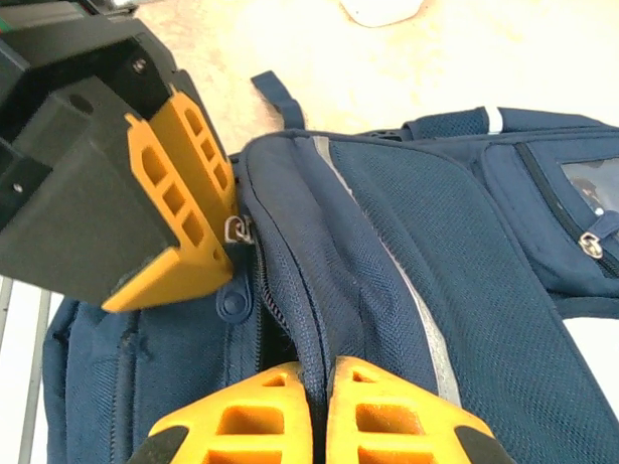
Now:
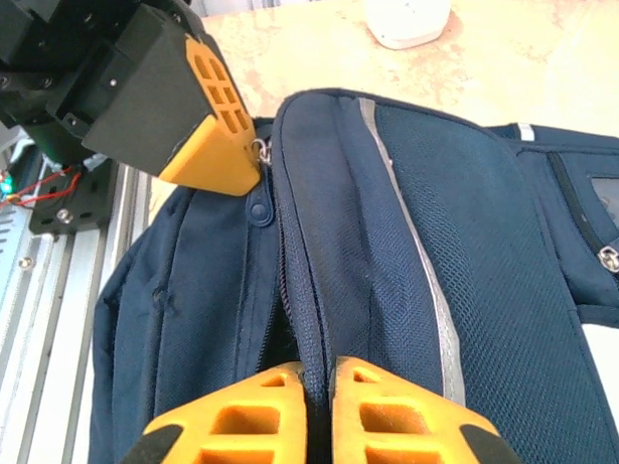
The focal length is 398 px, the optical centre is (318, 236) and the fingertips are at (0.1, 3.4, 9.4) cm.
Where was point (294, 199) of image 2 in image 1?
[273, 219]
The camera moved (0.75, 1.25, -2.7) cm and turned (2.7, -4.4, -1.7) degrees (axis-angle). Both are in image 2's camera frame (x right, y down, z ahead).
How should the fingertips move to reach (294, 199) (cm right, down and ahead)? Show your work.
Match in image 1: (273, 219)
Lens distortion: small
Without the rotation = (273, 219) rotated by (-2.7, 4.4, 1.7) degrees = (304, 237)
Disparity in y = 237 - 199 = 38 px
Pixels from centre = 237 - 236 = 1 px
Depth = (focal length · move down - pixels from centre · move ahead) / disparity = (398 · 1.25 - 1 · (-2.7)) / 38 = (497.5 - (-2.7)) / 38 = 500.2 / 38 = 13.2 cm
Right of the camera = (x - centre x) · depth / focal length = (294 - 318) · 13.2 / 398 = -0.8 cm
Down from the camera = (y - centre y) · depth / focal length = (199 - 236) · 13.2 / 398 = -1.2 cm
Offset = (right, down, depth) - fingertips = (-0.8, -1.2, 13.2) - (0.1, 3.4, 9.4) = (-0.9, -4.6, 3.8) cm
If I closed now, would that point be between the fingertips? no
